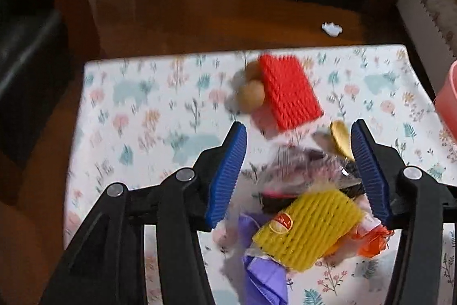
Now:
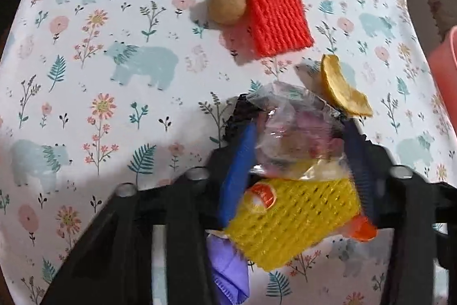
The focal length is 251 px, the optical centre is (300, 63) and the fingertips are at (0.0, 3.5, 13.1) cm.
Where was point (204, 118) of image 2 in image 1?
[247, 182]
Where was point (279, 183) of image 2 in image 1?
[294, 208]
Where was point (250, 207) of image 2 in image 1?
[275, 230]
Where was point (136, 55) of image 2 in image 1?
[189, 142]
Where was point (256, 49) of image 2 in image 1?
[278, 126]
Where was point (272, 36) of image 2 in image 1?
[288, 114]
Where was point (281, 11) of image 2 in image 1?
[293, 93]
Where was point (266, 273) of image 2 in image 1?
[302, 289]
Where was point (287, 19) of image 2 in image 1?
[298, 99]
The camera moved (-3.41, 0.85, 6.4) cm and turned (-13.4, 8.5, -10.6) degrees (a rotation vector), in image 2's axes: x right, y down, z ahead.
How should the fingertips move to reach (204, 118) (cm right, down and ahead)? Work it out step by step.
Same point in image 1: (247, 182)
Lens distortion: too large to triangulate
Depth by eye ~ 17.6 cm
Right of the camera ~ -7.2 cm
Down from the camera ~ 4.1 cm
From the fingertips = (right, down, depth) - fingertips = (-7.2, 4.1, 17.6) - (0.0, 3.5, 13.1) = (-7.2, 0.6, 4.5) cm
Is that point where the fingertips would close? no
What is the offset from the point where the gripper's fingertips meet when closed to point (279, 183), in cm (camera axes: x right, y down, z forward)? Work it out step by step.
Same point in image 1: (294, 208)
Lens distortion: too large to triangulate
Depth by eye ~ 12.4 cm
Right of the camera ~ -1.1 cm
Down from the camera ~ 6.5 cm
From the fingertips = (right, down, depth) - fingertips = (-1.1, 6.5, 12.4) - (0.0, 3.5, 13.1) = (-1.1, 3.0, -0.7) cm
Is that point where the fingertips would close? no
